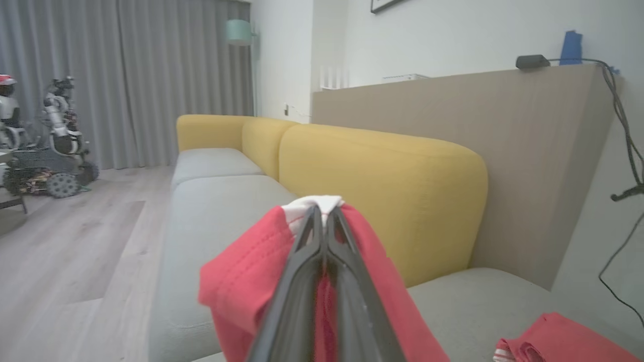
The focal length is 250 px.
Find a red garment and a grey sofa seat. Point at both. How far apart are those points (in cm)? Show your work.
Red garment: pixel (557, 340), depth: about 36.7 cm
Grey sofa seat: pixel (202, 162), depth: about 176.7 cm
Gap in the image plane: about 131.2 cm
Depth gap = 176.7 - 36.7 = 140.0 cm
Distance = sqrt(gap in the image plane^2 + depth gap^2) = sqrt(131.2^2 + 140.0^2) = 191.9 cm
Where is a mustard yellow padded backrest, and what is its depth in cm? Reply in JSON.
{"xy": [410, 179], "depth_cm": 65.1}
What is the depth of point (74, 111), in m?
2.03
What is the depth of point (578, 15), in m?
0.70
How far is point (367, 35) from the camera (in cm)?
160.7
